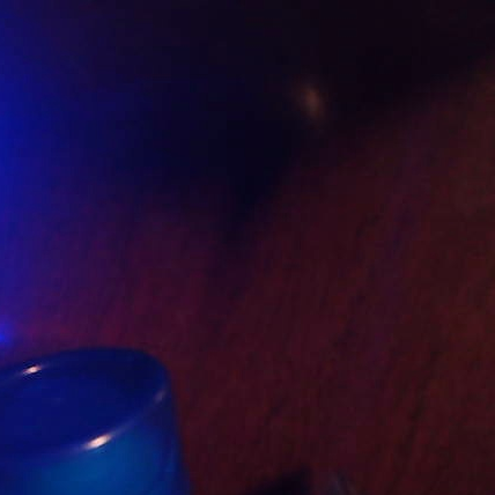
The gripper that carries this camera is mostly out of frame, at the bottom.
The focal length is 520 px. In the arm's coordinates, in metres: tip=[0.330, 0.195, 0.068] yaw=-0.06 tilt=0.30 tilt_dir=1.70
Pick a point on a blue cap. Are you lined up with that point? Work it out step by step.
Blue cap: pixel (59, 448)
Spot straight below the gripper: (128, 480)
Gap right in the picture ≈ -0.008 m
Gap up in the picture ≈ 0.017 m
Picture right, in the arm's axes = (cos(yaw), sin(yaw)) = (cos(-0.06), sin(-0.06)) = (0.998, -0.060)
Picture up, in the arm's axes = (-sin(yaw), cos(yaw)) = (0.060, 0.998)
Move = gap right * picture right + gap up * picture up = -0.008 * (0.998, -0.060) + 0.017 * (0.060, 0.998) = (-0.007, 0.017) m
Target = tip + move = (0.330, 0.195) + (-0.007, 0.017) = (0.323, 0.212) m
Distance to move = sqrt((-0.007)^2 + 0.017^2) = 0.018 m
Lined up (within 0.02 m)? 0.018 < 0.02, so yes
